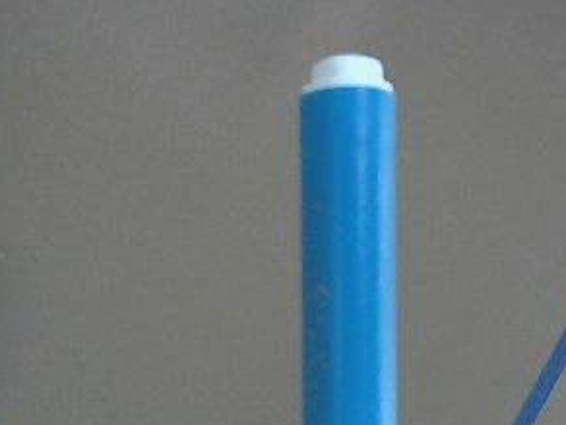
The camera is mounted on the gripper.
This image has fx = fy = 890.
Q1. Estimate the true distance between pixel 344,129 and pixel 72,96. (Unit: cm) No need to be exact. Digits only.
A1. 24

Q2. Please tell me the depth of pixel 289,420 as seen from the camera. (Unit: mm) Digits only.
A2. 395

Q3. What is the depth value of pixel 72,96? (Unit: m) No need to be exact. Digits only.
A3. 0.35

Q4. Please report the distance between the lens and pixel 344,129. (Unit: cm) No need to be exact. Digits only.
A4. 13

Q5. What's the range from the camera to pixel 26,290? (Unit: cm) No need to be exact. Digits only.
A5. 36

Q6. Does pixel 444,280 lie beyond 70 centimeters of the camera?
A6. No.

